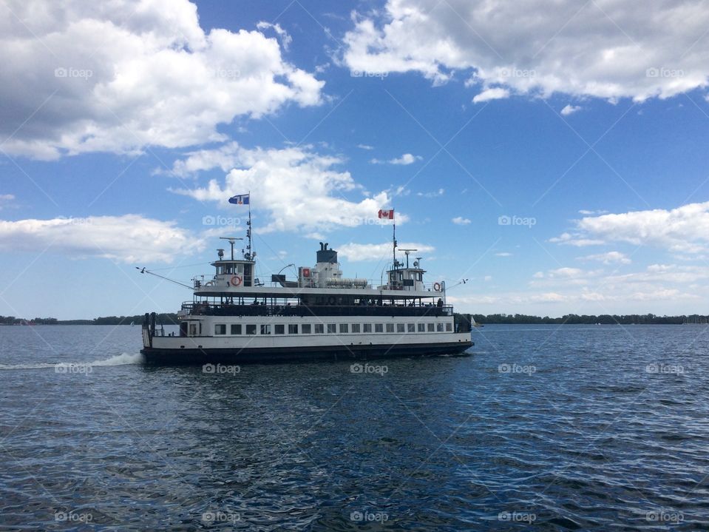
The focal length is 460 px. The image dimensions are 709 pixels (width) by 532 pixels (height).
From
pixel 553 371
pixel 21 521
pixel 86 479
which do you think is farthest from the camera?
pixel 553 371

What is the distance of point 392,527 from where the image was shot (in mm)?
11498

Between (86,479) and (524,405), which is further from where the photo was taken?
(524,405)

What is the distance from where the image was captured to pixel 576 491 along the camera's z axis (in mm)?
13790

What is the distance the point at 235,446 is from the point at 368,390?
1329 cm

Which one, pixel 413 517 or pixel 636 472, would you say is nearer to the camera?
pixel 413 517

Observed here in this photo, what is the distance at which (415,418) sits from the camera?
22.5 metres

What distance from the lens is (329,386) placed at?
102 ft

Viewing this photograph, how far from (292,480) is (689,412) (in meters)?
22.7

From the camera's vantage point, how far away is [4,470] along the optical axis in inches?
606

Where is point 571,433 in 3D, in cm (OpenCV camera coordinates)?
(953, 742, 2001)

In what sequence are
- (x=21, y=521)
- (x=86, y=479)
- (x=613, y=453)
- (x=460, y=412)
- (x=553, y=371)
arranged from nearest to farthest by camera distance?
(x=21, y=521) → (x=86, y=479) → (x=613, y=453) → (x=460, y=412) → (x=553, y=371)

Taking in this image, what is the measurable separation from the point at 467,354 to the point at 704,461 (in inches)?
1547

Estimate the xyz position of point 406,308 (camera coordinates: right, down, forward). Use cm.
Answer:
(578, 486, 5080)

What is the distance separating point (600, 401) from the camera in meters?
27.5

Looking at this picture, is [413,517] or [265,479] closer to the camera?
[413,517]

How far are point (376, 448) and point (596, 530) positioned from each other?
8.16m

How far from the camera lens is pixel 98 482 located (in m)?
14.3

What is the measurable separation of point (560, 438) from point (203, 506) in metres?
14.5

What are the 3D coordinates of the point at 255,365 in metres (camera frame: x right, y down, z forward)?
(-9.11, 9.17, 41.84)

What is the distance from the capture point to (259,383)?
32.1m

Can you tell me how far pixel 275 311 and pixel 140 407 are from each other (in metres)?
20.7

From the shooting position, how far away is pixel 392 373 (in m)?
38.2
